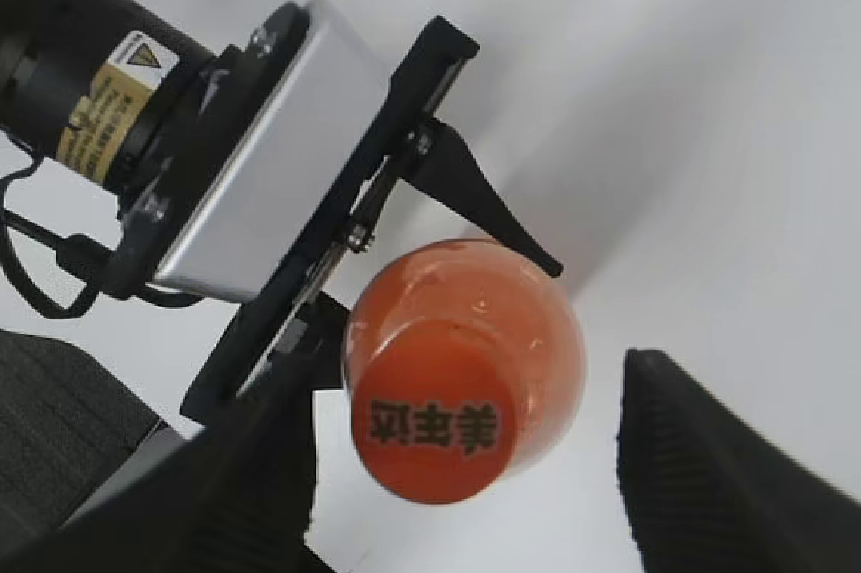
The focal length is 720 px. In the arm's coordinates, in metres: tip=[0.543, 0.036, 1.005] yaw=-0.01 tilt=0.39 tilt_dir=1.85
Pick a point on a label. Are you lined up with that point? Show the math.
Label: pixel (136, 70)
Going straight down, the gripper lands at: (469, 409)
Gap right in the picture ~ -0.104 m
Gap up in the picture ~ 0.075 m
Picture right, in the arm's axes = (cos(yaw), sin(yaw)) = (cos(-0.01), sin(-0.01)) = (1.000, -0.010)
Picture up, in the arm's axes = (-sin(yaw), cos(yaw)) = (0.010, 1.000)
Move = gap right * picture right + gap up * picture up = -0.104 * (1.000, -0.010) + 0.075 * (0.010, 1.000) = (-0.103, 0.076) m
Target = tip + move = (0.543, 0.036) + (-0.103, 0.076) = (0.440, 0.112) m
Length of the move = sqrt((-0.103)**2 + 0.076**2) = 0.128 m
Lined up (within 0.02 m)? 0.128 >= 0.02, so no
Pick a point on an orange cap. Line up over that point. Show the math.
Orange cap: pixel (434, 421)
Going straight down, the gripper lands at: (469, 409)
Gap right in the picture ~ -0.005 m
Gap up in the picture ~ -0.001 m
Picture right, in the arm's axes = (cos(yaw), sin(yaw)) = (cos(-0.01), sin(-0.01)) = (1.000, -0.010)
Picture up, in the arm's axes = (-sin(yaw), cos(yaw)) = (0.010, 1.000)
Move = gap right * picture right + gap up * picture up = -0.005 * (1.000, -0.010) + (-0.001) * (0.010, 1.000) = (-0.005, -0.001) m
Target = tip + move = (0.543, 0.036) + (-0.005, -0.001) = (0.538, 0.035) m
Length of the move = sqrt((-0.005)**2 + (-0.001)**2) = 0.005 m
Lined up to begin with (within 0.02 m)? 0.005 < 0.02, so yes
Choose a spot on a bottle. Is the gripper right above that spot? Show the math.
Bottle: pixel (464, 344)
Going straight down, the gripper lands at: (469, 409)
Gap right in the picture ~ -0.001 m
Gap up in the picture ~ 0.011 m
Picture right, in the arm's axes = (cos(yaw), sin(yaw)) = (cos(-0.01), sin(-0.01)) = (1.000, -0.010)
Picture up, in the arm's axes = (-sin(yaw), cos(yaw)) = (0.010, 1.000)
Move = gap right * picture right + gap up * picture up = -0.001 * (1.000, -0.010) + 0.011 * (0.010, 1.000) = (-0.001, 0.011) m
Target = tip + move = (0.543, 0.036) + (-0.001, 0.011) = (0.542, 0.047) m
Length of the move = sqrt((-0.001)**2 + 0.011**2) = 0.011 m
Lined up (within 0.02 m)? 0.011 < 0.02, so yes
